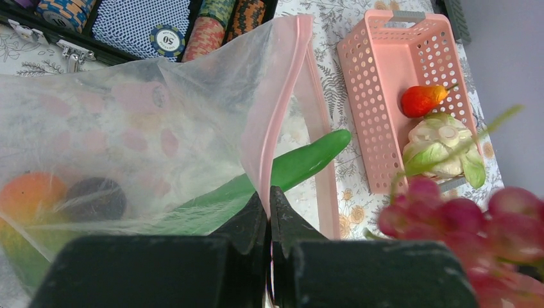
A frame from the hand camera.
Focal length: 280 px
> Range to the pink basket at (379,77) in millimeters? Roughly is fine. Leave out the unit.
406
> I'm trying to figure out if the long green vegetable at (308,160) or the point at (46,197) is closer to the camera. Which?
long green vegetable at (308,160)
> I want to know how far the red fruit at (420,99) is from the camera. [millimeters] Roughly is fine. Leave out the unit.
488
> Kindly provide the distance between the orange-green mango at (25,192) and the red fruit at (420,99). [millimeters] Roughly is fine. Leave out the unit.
570
